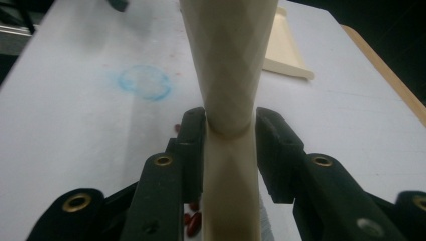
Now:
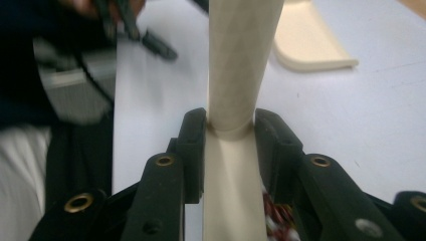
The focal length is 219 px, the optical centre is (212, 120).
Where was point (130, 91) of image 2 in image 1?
[60, 25]
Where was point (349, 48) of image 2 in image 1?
[308, 65]
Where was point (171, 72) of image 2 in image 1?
[121, 24]
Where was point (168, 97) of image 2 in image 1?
[106, 46]
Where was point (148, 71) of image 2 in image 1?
[93, 14]
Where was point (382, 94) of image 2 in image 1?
[328, 112]
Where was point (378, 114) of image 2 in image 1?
[321, 127]
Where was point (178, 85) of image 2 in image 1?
[124, 38]
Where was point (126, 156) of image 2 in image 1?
[19, 88]
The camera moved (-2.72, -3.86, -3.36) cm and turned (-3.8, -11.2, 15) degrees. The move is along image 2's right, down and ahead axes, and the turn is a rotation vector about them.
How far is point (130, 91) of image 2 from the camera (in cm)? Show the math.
Same point in image 1: (60, 25)
Lens distortion: small
Corrected for the turn = (60, 25) rotated by (3.8, 11.2, -15) degrees = (95, 53)
Disparity in y = 53 − 91 = -38 px
Pixels from centre = 53 − 120 = -67 px
Depth = (focal length × move down − pixels from centre × move ahead) ÷ disparity = (219 × (-3.86) − (-67) × (-3.36)) ÷ (-38) = (-845.34 − 225.12) ÷ (-38) = -1070.46 ÷ (-38) = 28.2 cm
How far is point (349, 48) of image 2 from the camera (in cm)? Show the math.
Same point in image 1: (308, 65)
Lens distortion: small
Corrected for the turn = (308, 65) rotated by (3.8, 11.2, -15) degrees = (344, 10)
Disparity in y = 10 − 48 = -38 px
Pixels from centre = 10 − 120 = -110 px
Depth = (focal length × move down − pixels from centre × move ahead) ÷ disparity = (219 × (-3.86) − (-110) × (-3.36)) ÷ (-38) = (-845.34 − 369.6) ÷ (-38) = -1214.94 ÷ (-38) = 32.0 cm
